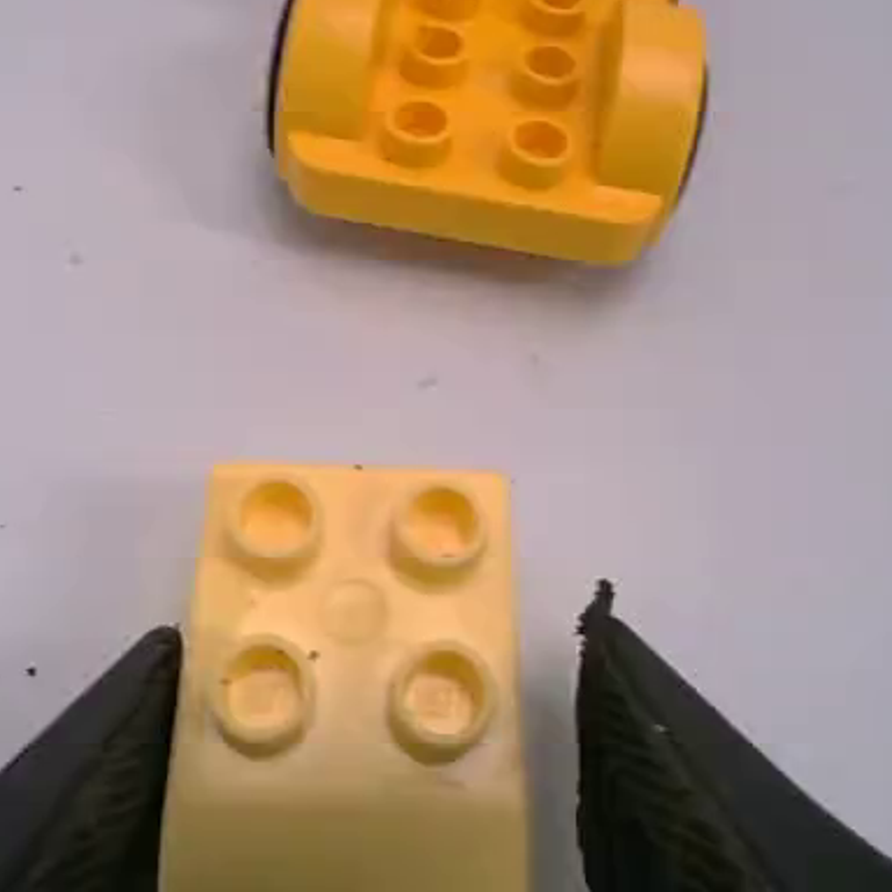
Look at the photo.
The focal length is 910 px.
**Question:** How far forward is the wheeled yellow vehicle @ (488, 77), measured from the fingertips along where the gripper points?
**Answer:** Around 6.0 cm.

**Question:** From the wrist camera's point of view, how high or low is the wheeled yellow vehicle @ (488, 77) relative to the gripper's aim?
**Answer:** 5.0 cm up.

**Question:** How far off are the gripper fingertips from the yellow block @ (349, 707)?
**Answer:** Around 1.5 cm.

